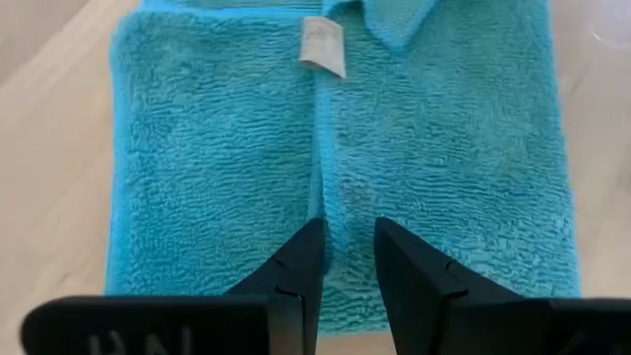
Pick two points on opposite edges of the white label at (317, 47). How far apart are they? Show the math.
Actual size ≈ 1.8 cm
Endpoints: (300, 47), (343, 47)
Size in pixels = 343 - 300 = 43 px
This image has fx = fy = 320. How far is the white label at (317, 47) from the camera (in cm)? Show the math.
Distance from the camera = focal length * actual size / size in pixels = 320 * 1.8 / 43 = 13.4 cm
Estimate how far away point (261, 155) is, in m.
0.122
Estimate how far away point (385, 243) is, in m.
0.088
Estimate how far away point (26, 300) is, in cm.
11.0
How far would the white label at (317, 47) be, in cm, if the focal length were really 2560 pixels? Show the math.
Distance from the camera = focal length * actual size / size in pixels = 2560 * 1.8 / 43 = 107.2 cm
